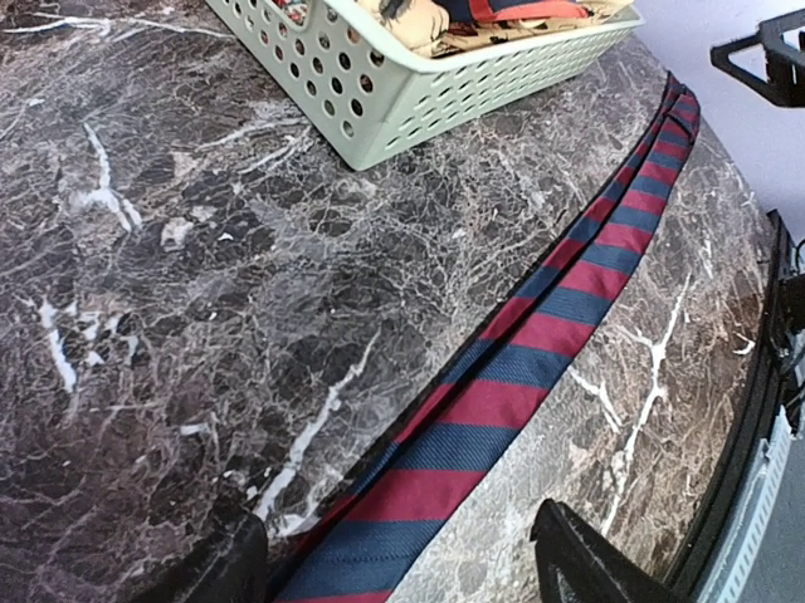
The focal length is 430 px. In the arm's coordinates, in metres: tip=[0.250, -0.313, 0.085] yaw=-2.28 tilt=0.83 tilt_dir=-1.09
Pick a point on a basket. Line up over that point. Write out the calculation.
Basket: at (375, 97)
Where the gripper would land: (331, 499)
Error right in the image ≈ 0.000 m
Error up in the image ≈ 0.149 m
Image right, in the arm's axes = (cos(yaw), sin(yaw)) = (cos(-2.28), sin(-2.28)) = (-0.651, -0.759)
Image up, in the arm's axes = (-sin(yaw), cos(yaw)) = (0.759, -0.651)
Move = error right × image right + error up × image up = 0.000 × (-0.651, -0.759) + 0.149 × (0.759, -0.651) = (0.113, -0.097) m
Target = tip + move = (0.250, -0.313) + (0.113, -0.097) = (0.363, -0.410) m
Length of the move = √(0.113² + (-0.097)²) = 0.149 m
Lined up before moving (within 0.02 m)? 0.149 ≥ 0.02, so no
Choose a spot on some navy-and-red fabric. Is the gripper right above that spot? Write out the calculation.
Navy-and-red fabric: at (361, 549)
Where the gripper would land: (331, 499)
Error right in the image ≈ 0.009 m
Error up in the image ≈ -0.018 m
Image right, in the arm's axes = (cos(yaw), sin(yaw)) = (cos(-2.28), sin(-2.28)) = (-0.651, -0.759)
Image up, in the arm's axes = (-sin(yaw), cos(yaw)) = (0.759, -0.651)
Move = error right × image right + error up × image up = 0.009 × (-0.651, -0.759) + (-0.018) × (0.759, -0.651) = (-0.020, 0.005) m
Target = tip + move = (0.250, -0.313) + (-0.020, 0.005) = (0.230, -0.308) m
Length of the move = √((-0.020)² + 0.005²) = 0.021 m
Lined up (within 0.02 m)? 0.021 ≥ 0.02, so no
